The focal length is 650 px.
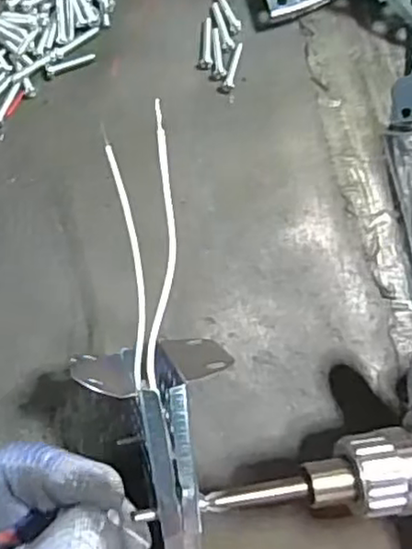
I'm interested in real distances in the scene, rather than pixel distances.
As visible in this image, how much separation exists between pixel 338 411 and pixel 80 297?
11.5 centimetres

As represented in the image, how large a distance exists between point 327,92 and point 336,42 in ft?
0.077

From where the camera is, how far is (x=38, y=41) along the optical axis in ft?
0.912

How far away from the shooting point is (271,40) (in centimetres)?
29.7

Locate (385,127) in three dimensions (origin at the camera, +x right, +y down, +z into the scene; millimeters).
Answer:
(76, -65, 298)

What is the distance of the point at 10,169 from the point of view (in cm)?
27.5

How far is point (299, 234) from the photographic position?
0.942 feet

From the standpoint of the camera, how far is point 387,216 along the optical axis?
0.955 feet

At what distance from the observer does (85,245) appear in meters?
0.275

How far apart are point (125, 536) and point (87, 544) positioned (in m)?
0.014

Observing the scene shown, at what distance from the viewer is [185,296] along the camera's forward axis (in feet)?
0.896

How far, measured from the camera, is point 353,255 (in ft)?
0.946

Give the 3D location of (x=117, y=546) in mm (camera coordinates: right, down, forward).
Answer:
(-27, 80, 192)

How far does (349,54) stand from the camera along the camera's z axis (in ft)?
0.980

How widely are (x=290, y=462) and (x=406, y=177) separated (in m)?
0.130

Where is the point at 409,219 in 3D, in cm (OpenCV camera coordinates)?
(8.4, -2.4, 29.1)
